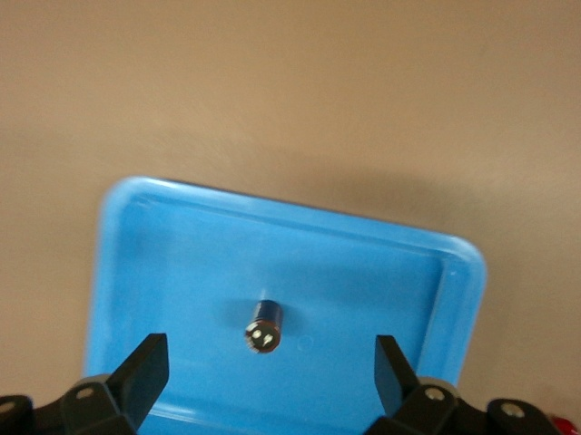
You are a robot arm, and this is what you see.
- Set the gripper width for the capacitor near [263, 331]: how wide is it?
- Side to side, the width of the capacitor near [263, 331] is about 0.03 m.
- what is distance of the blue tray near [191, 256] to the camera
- As far as I can tell, the blue tray near [191, 256] is 0.33 m from the camera.
